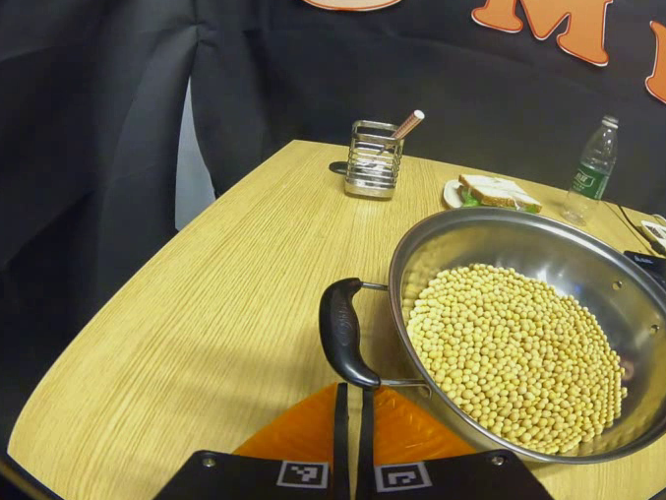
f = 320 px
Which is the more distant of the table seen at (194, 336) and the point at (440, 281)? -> The point at (440, 281) is further.
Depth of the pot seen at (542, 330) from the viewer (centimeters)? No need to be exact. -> Maybe 23 cm.
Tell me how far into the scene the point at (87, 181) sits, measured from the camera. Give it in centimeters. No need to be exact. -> About 46 cm.
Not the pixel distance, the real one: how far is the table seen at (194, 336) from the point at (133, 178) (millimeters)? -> roughly 539 mm
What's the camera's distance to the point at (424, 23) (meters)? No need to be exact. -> 0.50 m, roughly.
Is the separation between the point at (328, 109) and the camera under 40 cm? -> no
